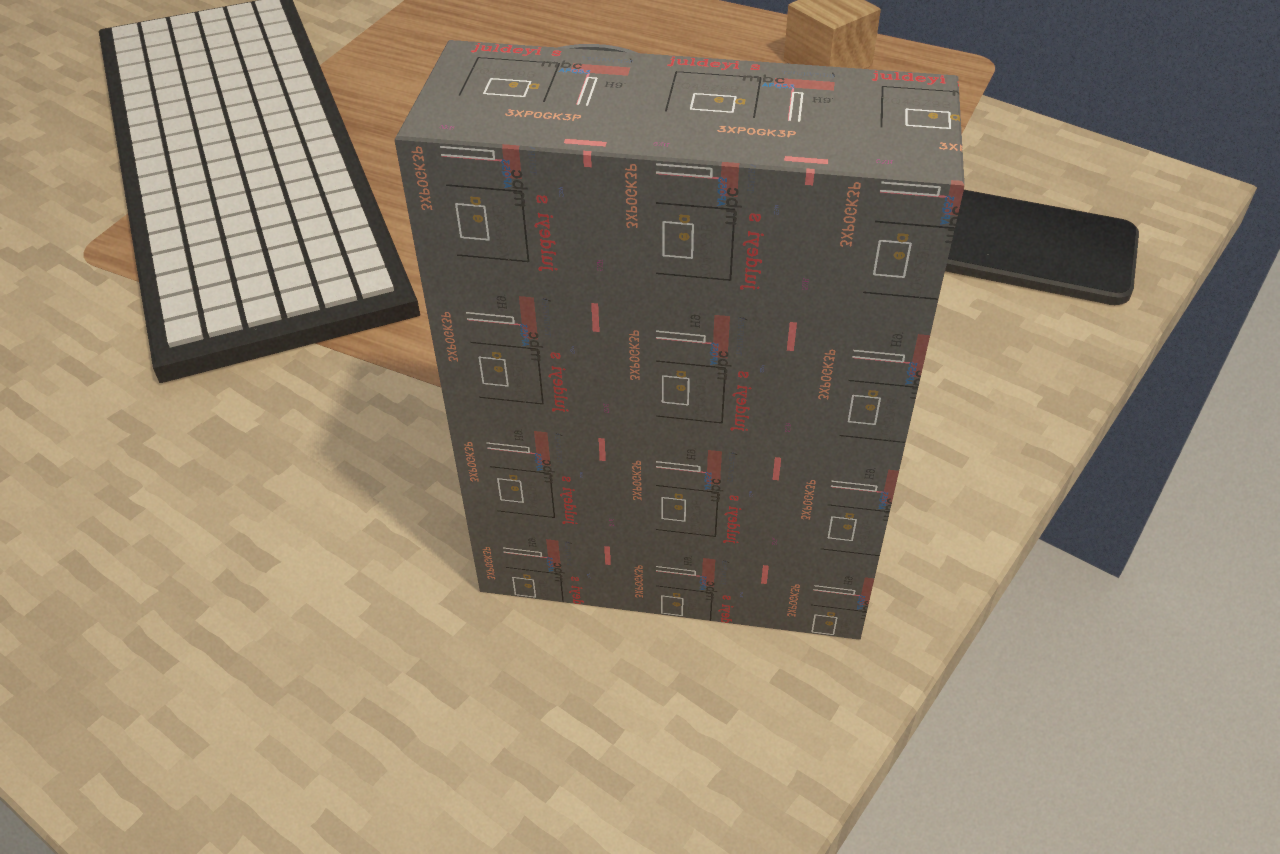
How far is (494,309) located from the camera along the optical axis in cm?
36.2

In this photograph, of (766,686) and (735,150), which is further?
(766,686)

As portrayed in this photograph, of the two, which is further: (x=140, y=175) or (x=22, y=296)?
(x=140, y=175)

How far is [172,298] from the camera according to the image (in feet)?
1.91

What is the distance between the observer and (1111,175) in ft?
2.22

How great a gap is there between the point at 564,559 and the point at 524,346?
0.11m

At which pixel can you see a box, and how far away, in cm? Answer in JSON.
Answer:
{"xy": [680, 318], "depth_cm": 35.3}

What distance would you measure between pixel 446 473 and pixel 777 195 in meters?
0.26

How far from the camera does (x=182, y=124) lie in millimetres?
695

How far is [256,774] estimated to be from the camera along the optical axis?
42.4 centimetres

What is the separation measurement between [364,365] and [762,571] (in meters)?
0.24

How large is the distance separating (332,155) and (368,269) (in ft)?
0.36

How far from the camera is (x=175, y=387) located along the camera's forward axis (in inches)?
22.20

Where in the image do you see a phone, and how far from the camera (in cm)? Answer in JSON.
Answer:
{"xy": [1044, 248], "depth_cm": 61.8}

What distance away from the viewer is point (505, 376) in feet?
1.26

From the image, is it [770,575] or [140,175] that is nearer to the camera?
[770,575]

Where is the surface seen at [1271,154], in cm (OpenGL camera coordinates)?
(54.0, 23.3, -99.2)

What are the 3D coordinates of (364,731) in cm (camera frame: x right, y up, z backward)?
(-10.3, -11.4, -43.5)

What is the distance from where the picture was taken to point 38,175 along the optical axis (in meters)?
0.69
